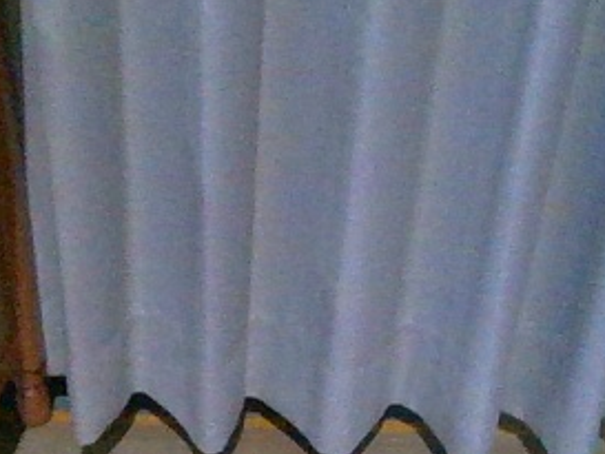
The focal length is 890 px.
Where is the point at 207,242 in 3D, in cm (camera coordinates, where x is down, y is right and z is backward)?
(1.6, -9.2, -84.7)

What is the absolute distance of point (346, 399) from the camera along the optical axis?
902 millimetres

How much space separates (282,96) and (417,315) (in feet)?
0.879

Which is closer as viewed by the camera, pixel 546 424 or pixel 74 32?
pixel 74 32

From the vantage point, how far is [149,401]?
40.80 inches

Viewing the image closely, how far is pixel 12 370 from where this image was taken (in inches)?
34.87

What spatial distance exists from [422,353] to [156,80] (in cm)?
38.7

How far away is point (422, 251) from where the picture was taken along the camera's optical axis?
890 millimetres

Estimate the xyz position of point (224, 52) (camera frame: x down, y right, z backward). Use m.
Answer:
(-0.144, -0.066, -0.764)

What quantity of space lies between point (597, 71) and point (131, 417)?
1.993 feet

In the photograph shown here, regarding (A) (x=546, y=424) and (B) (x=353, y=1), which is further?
(A) (x=546, y=424)

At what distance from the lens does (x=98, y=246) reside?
0.851 m

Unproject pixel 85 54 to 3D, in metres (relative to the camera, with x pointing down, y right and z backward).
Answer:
(-0.148, -0.189, -0.778)

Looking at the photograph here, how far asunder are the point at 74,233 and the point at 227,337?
182mm

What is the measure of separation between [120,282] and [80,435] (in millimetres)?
179

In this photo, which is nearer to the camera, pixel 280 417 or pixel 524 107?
pixel 524 107

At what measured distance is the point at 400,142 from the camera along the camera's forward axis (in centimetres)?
81.1

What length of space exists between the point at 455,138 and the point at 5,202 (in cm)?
42.9

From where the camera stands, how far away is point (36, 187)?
86.9 centimetres

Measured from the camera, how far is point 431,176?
0.857 m

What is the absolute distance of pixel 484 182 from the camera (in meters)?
0.840
